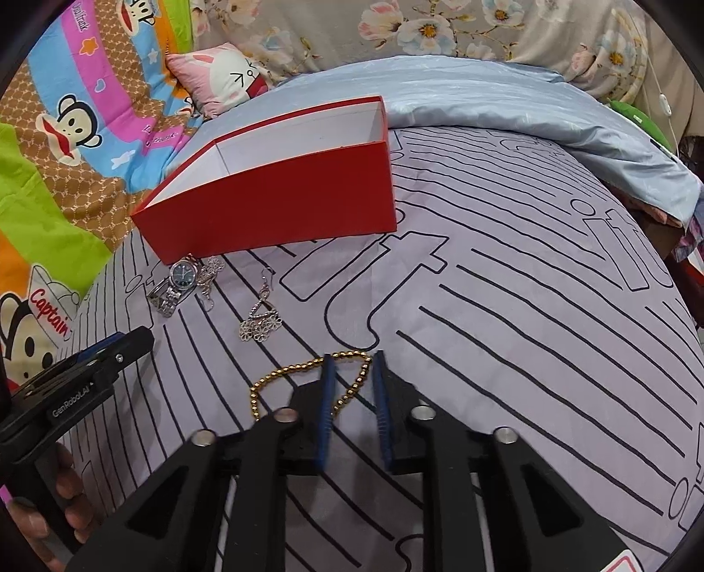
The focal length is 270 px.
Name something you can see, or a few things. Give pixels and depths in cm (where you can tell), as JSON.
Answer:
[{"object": "pink pillow", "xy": [220, 79], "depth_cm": 63.5}, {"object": "gold bead bracelet", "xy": [308, 374]}, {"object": "blue satin quilt", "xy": [528, 110], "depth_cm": 27.2}]

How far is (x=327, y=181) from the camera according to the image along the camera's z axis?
0.155 meters

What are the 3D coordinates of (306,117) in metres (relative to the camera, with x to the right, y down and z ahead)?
(-0.055, -0.212, 0.271)

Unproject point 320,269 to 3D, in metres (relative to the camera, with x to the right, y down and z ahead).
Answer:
(-0.021, -0.017, 0.174)

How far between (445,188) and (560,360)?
0.532 feet

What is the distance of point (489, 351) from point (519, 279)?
0.171 feet

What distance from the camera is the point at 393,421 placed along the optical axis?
0.253 ft

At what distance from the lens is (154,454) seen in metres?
0.110

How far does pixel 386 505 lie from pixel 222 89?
3.573 feet

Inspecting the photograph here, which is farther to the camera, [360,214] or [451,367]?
[360,214]

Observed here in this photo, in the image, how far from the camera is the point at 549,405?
9.3cm

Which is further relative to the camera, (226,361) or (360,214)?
(360,214)

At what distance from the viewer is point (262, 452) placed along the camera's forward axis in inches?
2.37

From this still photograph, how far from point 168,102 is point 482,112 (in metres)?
0.876

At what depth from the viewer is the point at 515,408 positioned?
9.8 centimetres

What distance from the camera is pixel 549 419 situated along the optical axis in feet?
0.292

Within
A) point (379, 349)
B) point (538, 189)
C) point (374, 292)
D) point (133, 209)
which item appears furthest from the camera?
point (133, 209)

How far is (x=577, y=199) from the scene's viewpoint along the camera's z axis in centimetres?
17.1
